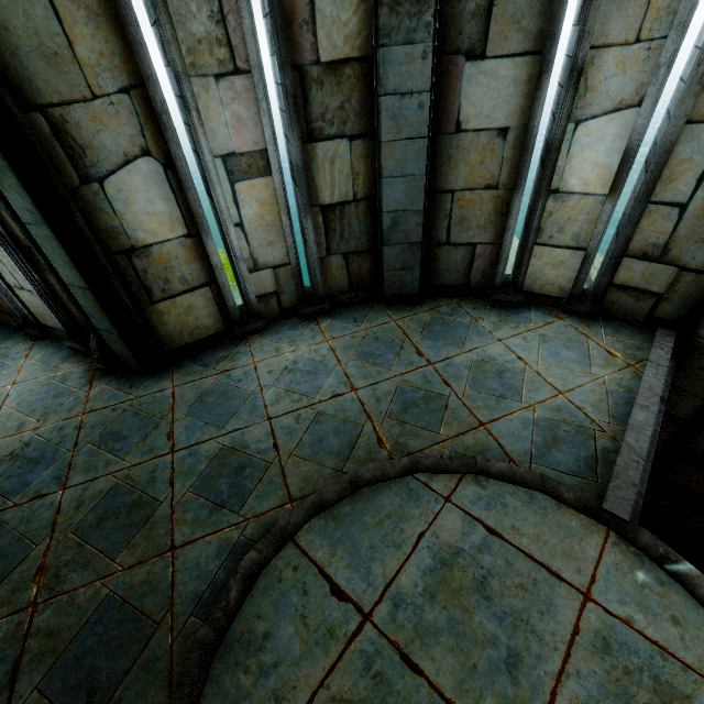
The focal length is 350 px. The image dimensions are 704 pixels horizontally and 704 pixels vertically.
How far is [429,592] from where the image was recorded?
237 cm

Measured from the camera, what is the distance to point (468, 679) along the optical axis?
2.04 meters

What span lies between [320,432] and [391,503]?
950mm

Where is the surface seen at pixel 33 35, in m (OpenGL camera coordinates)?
(-2.25, 2.24, -2.49)

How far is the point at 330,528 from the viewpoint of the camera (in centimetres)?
273

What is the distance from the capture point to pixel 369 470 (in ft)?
10.0

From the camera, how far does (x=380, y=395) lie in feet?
12.2

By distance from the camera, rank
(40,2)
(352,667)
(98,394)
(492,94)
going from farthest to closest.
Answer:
(98,394) > (492,94) > (40,2) > (352,667)

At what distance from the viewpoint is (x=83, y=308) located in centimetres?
378

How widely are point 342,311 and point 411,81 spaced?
2.65 meters

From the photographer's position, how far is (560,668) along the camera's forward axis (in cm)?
204

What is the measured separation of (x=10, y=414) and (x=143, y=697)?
3.44 m

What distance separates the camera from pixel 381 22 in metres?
3.05

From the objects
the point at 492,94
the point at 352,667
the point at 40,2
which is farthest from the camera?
the point at 492,94

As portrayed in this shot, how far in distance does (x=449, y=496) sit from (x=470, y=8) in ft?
13.7

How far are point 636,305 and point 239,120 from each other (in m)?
4.77

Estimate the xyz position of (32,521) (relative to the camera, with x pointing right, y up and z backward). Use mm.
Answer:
(-2683, -1427, -2955)

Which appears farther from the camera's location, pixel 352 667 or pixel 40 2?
pixel 40 2

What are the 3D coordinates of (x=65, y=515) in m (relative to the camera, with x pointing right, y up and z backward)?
(-2.42, -1.38, -2.98)

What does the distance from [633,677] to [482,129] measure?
4.47m

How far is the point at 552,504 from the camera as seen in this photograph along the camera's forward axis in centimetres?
274

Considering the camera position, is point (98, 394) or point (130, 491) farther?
point (98, 394)

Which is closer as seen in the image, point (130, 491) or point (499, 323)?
point (130, 491)
